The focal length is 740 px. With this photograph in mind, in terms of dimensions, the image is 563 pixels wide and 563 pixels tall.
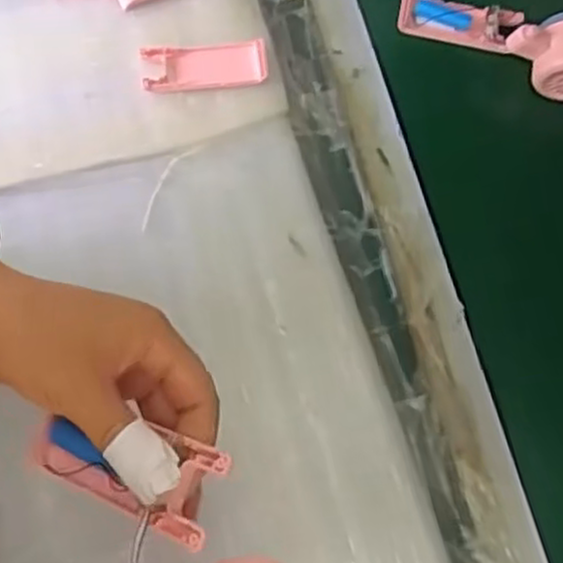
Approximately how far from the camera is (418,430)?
1.835 ft

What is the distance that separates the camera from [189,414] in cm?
32.7

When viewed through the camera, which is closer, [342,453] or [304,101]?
[342,453]

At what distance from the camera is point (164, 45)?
23.88 inches

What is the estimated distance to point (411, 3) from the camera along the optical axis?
26.00 inches

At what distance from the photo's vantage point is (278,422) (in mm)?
553

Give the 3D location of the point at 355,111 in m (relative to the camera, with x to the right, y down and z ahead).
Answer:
(0.059, -0.144, 0.629)

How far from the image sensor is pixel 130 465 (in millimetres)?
290

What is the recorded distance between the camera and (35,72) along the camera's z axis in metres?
0.590

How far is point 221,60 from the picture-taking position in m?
0.613

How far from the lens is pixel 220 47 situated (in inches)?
24.22

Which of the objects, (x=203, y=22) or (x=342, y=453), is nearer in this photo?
(x=342, y=453)

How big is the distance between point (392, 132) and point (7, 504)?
41.8 centimetres

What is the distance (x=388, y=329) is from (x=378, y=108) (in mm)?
191

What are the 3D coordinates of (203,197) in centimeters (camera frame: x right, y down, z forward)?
(-6.3, -6.8, 58.5)

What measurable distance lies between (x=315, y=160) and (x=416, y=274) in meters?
0.124

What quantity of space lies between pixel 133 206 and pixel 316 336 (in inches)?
6.94

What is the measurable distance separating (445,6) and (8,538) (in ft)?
1.839

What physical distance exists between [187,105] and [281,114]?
0.079 metres

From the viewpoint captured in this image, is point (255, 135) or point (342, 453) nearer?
point (342, 453)

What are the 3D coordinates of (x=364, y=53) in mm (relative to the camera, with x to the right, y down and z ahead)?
(71, -201, 654)
